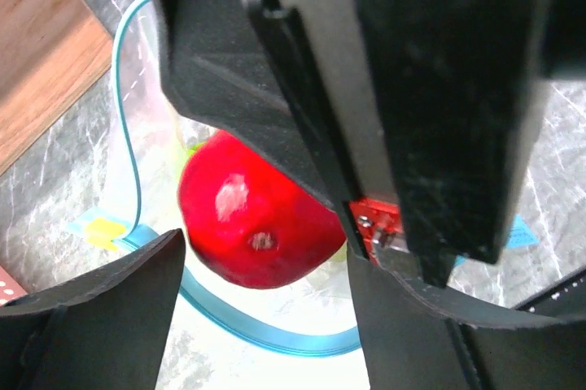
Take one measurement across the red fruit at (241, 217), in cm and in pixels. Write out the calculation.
Real span ≈ 6.5 cm
Opposite edges: (183, 172), (311, 271)
Span in pixels = √((311 − 183)² + (271 − 172)²) = 162 px
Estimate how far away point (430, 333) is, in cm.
6.8
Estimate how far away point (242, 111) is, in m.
0.09
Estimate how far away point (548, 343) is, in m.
0.04
